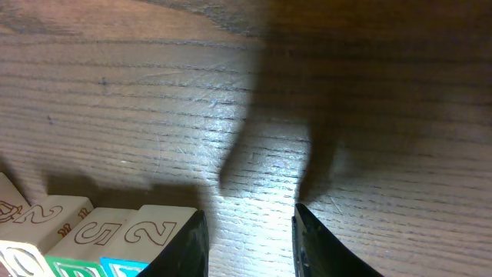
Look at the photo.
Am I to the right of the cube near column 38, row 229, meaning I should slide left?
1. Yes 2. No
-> 1.
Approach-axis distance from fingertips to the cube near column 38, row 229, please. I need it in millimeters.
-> 10 mm.
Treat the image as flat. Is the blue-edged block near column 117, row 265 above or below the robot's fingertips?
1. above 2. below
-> 2.
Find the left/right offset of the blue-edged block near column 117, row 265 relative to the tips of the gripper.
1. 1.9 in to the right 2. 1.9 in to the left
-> 2.
